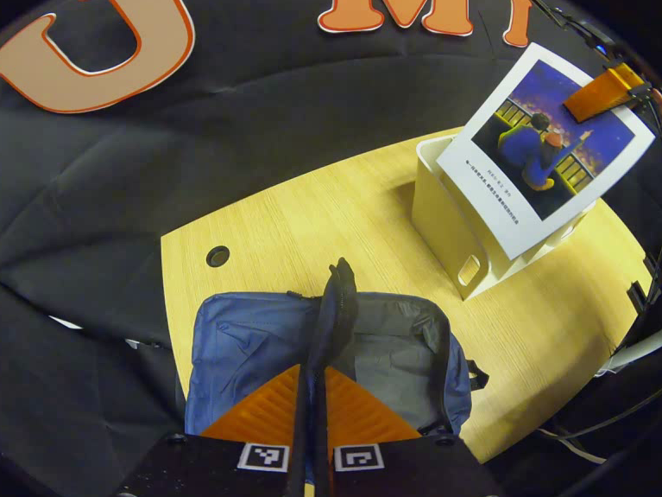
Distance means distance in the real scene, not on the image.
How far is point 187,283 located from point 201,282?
0.119 ft

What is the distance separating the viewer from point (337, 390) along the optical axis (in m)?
0.110

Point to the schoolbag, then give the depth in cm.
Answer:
(245,357), 31.5 cm

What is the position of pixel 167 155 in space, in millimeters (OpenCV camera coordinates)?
(-299, -203, 422)

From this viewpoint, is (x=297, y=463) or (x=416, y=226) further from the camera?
(x=416, y=226)

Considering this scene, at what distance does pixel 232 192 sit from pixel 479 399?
70.3 centimetres

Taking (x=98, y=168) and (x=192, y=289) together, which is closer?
(x=98, y=168)

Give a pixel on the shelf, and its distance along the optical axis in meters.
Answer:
(447, 217), 0.422 meters

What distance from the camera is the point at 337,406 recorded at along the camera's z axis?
9.6 cm

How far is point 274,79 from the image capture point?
0.388 meters

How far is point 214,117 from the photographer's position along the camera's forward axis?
40.8 centimetres

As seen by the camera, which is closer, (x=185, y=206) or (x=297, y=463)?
(x=297, y=463)

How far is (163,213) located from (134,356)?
0.475 meters

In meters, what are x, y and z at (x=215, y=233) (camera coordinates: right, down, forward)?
(-0.272, -0.041, 0.611)

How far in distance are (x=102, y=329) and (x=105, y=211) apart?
1.376 feet

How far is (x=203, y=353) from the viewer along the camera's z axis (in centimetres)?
29.8

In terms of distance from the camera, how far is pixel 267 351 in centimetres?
32.7

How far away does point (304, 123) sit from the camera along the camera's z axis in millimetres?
520

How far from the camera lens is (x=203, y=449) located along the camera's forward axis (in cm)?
5.5
